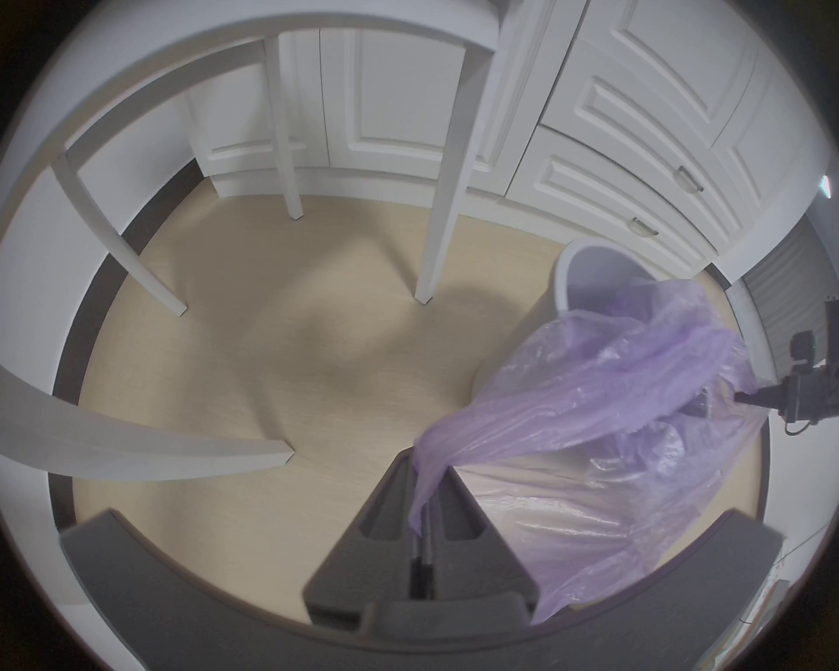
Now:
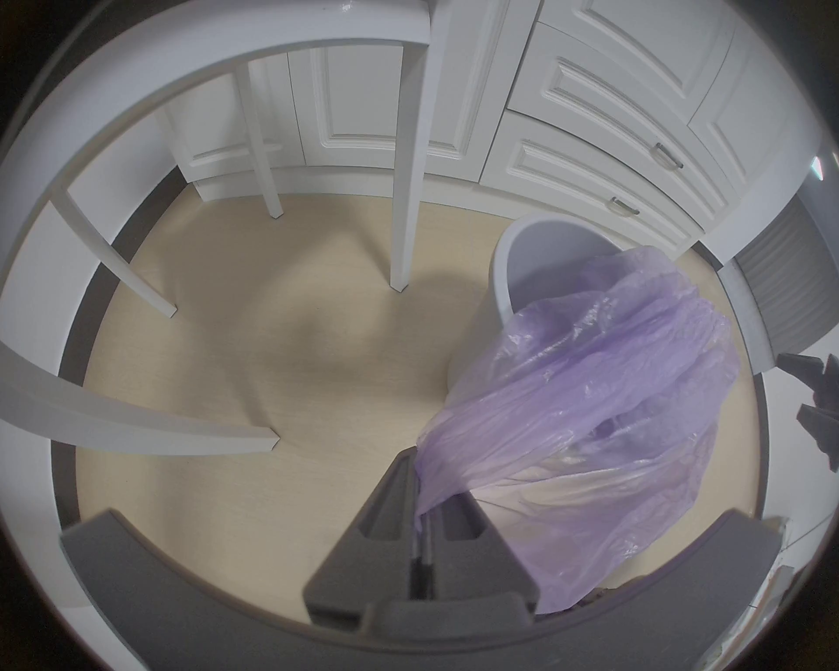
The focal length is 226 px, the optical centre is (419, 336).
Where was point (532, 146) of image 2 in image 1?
[560, 163]
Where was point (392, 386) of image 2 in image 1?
[415, 403]
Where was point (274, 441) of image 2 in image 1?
[288, 455]
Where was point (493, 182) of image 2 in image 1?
[519, 197]
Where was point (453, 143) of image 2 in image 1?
[483, 154]
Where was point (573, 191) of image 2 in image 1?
[597, 210]
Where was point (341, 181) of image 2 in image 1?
[365, 186]
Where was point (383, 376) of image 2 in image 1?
[406, 391]
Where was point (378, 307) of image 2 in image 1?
[402, 319]
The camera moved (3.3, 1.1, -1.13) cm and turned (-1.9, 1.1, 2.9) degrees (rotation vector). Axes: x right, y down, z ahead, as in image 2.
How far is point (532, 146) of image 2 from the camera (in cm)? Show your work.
In image 1: (560, 163)
Lens distortion: too large to triangulate
Estimated depth ≈ 34.8 cm
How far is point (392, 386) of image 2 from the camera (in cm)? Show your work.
In image 1: (415, 403)
Lens distortion: small
Corrected for the turn = (415, 403) rotated by (1.9, -1.1, -2.9) degrees = (414, 395)
Parallax in x = 414 - 392 = 22 px
Pixels from centre = 414 - 419 = -5 px
Depth = (focal length * move right - pixels from centre * move ahead) / parallax = (226 * 3.3 - (-5) * (-1.13)) / 22 = (745.8 - 5.65) / 22 = 740.15 / 22 = 33.6 cm
